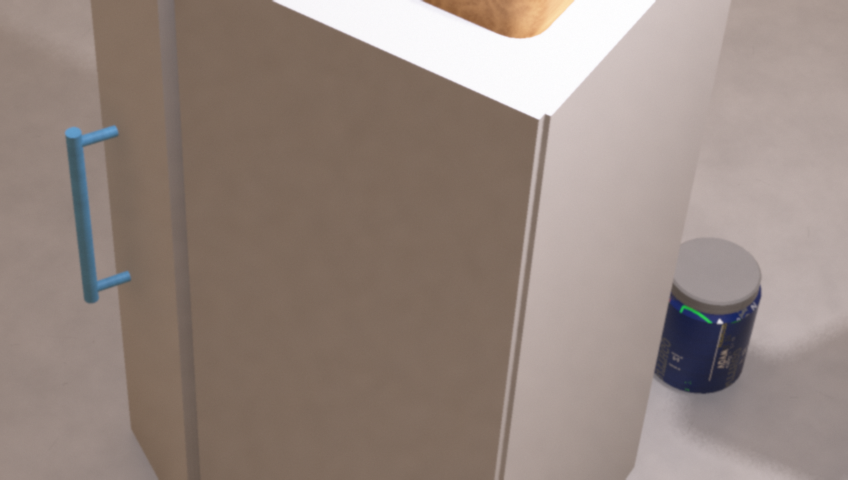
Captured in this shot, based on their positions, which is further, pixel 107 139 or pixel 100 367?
pixel 100 367

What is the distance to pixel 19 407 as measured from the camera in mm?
1576

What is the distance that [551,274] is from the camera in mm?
1130

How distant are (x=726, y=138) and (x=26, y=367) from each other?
0.71 metres

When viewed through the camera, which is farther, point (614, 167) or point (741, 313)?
point (741, 313)

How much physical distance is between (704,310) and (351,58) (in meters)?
0.58

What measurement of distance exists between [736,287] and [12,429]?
1.981ft

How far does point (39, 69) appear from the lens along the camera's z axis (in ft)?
6.16

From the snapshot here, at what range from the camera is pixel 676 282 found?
1.55 metres

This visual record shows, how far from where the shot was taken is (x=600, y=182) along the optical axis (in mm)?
1138

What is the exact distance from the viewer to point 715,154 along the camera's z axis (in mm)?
1839

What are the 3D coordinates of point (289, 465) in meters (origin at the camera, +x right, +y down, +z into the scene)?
(-0.095, 0.160, 1.351)

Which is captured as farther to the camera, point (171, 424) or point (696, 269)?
point (696, 269)

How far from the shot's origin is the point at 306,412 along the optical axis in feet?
4.26

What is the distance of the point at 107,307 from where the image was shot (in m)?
1.66

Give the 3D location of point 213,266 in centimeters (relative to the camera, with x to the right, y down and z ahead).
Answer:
(-13.9, 1.7, 125.3)

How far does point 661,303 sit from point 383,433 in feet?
0.86

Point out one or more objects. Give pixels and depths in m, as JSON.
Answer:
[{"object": "jar", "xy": [709, 316], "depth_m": 1.553}]
